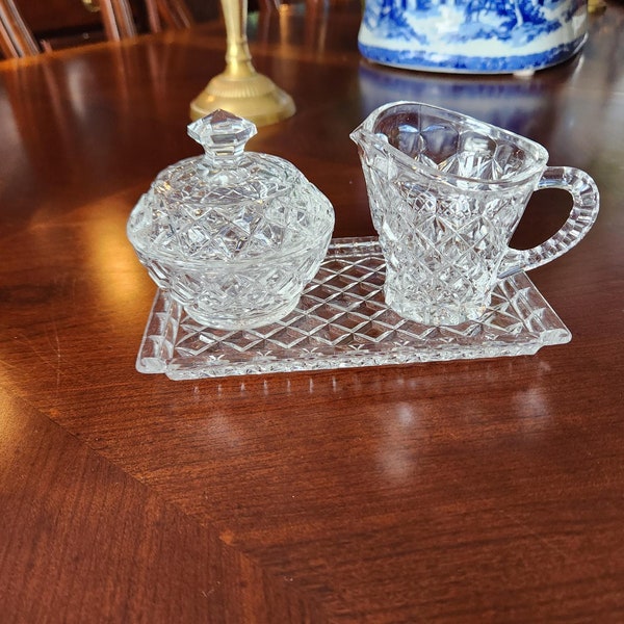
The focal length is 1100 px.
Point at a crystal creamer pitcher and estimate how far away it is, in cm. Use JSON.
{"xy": [457, 206], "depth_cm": 48.6}
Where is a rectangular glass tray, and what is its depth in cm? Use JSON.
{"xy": [345, 326], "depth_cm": 51.3}
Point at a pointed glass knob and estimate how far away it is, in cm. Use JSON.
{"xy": [222, 136], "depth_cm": 49.9}
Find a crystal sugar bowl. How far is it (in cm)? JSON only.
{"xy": [231, 229], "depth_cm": 49.8}
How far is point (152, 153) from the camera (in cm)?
74.6
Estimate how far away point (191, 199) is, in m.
0.498
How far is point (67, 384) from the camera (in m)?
0.488
